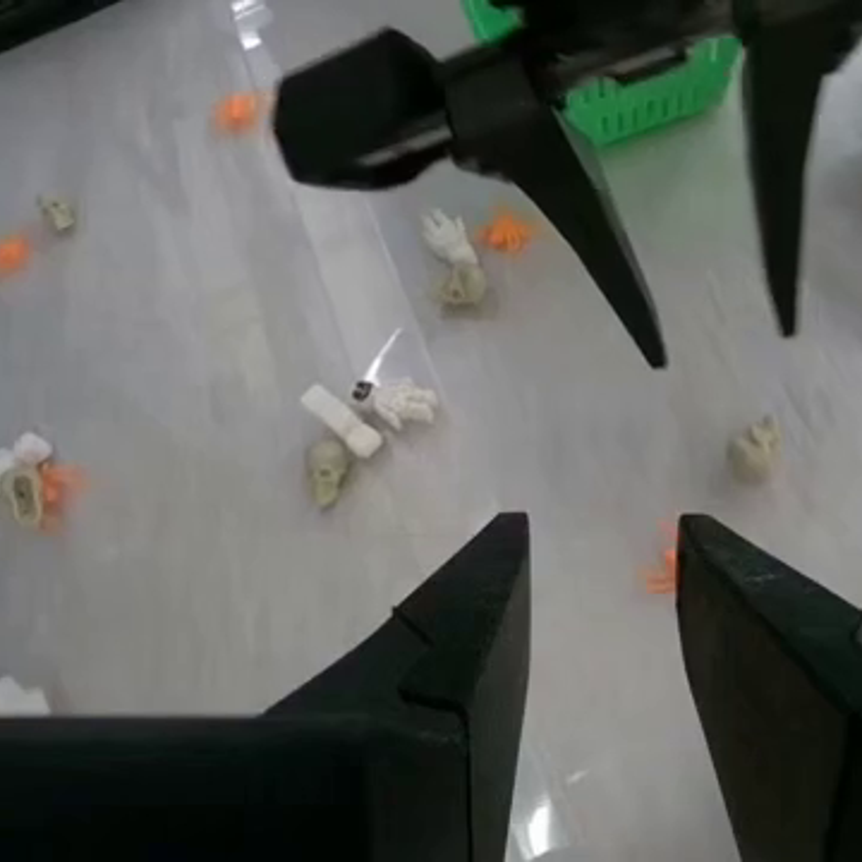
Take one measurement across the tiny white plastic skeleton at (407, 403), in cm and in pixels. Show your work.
True size ≈ 3.0 cm
Edges: (360, 407), (437, 402)
Size in pixels = sqrt((437 - 360)^2 + (407 - 402)^2) = 77 px
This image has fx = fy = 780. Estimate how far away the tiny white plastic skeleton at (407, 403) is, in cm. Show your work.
Depth = focal length * true size / size in pixels = 780 * 3.0 / 77 = 30.4 cm
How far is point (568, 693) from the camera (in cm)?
24.4
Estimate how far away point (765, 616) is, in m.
0.076
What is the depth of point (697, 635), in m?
0.094
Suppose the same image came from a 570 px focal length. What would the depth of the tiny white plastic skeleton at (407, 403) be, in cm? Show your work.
Depth = focal length * true size / size in pixels = 570 * 3.0 / 77 = 22.2 cm
